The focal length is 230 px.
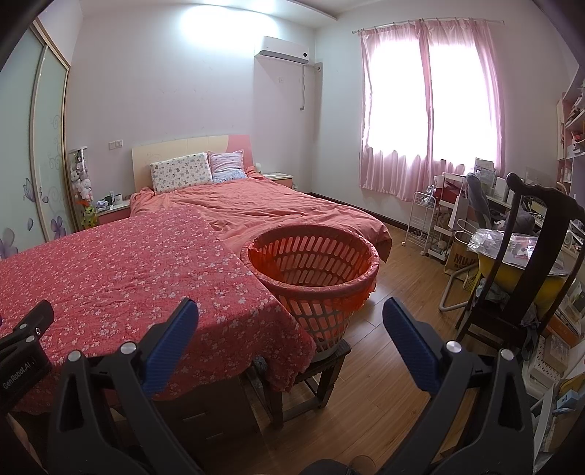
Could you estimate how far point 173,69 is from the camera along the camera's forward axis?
1.781 m

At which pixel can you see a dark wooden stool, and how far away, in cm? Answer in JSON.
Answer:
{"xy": [322, 369], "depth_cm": 49.9}

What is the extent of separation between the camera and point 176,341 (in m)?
0.083

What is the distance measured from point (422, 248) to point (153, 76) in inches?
137.82

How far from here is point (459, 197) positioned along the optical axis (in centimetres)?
138.2

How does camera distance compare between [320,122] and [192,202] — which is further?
[320,122]

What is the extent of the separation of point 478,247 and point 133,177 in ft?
9.593

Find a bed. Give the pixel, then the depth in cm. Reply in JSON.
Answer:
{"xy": [274, 208], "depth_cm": 147.5}

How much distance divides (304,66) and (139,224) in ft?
11.266

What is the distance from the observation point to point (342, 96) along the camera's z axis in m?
2.621

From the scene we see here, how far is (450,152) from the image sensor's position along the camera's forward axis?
1.695 metres

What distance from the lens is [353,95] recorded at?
2.479m

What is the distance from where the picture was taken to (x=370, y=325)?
3.760 feet

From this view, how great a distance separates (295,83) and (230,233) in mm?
2828

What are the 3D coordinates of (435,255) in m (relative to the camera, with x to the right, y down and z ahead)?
(1.331, 0.155, 1.762)

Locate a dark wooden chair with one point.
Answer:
(537, 263)

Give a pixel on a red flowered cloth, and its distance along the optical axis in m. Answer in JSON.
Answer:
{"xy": [128, 270], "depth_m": 0.330}

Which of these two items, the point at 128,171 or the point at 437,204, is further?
the point at 128,171

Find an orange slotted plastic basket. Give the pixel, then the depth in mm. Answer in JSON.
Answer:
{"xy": [314, 270], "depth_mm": 600}

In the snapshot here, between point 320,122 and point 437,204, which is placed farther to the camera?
point 320,122

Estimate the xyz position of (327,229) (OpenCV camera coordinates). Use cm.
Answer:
(9.1, -2.3, 55.4)

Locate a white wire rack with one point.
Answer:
[421, 227]

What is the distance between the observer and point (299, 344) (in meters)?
0.313
